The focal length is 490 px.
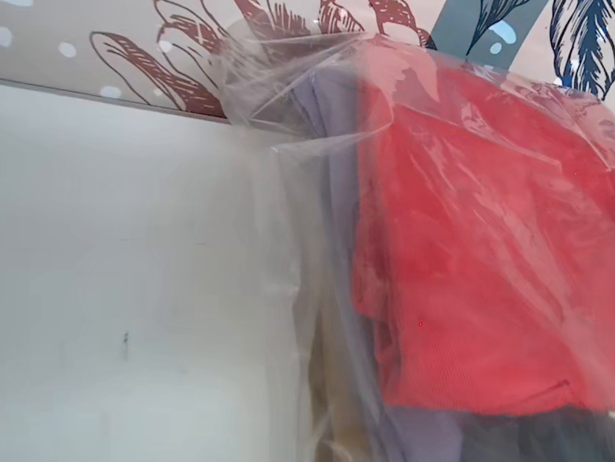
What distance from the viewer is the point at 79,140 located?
326mm

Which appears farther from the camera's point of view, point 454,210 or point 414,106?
point 414,106

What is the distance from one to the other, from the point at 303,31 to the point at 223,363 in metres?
0.215

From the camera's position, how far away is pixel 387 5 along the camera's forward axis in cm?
34.7

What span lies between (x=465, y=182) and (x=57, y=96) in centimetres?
24.8

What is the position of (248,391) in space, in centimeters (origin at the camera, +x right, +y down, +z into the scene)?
(-2.7, 7.7, 27.5)

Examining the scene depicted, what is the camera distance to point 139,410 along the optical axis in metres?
0.260

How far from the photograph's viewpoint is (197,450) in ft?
0.840

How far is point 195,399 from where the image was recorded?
268 millimetres

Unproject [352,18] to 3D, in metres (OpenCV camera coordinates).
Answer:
(0.034, -0.142, 0.352)

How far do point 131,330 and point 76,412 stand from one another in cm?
4.0

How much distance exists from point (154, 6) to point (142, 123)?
0.069 metres

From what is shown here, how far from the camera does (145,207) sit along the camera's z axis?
0.314 metres

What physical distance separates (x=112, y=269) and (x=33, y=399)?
0.065 metres

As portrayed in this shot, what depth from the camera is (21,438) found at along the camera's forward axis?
0.799 ft

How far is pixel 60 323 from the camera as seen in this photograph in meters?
0.271

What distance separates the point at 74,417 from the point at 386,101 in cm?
19.8

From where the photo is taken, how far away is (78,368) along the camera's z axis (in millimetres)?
262

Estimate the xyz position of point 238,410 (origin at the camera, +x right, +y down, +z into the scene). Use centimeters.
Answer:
(-3.1, 8.4, 26.9)
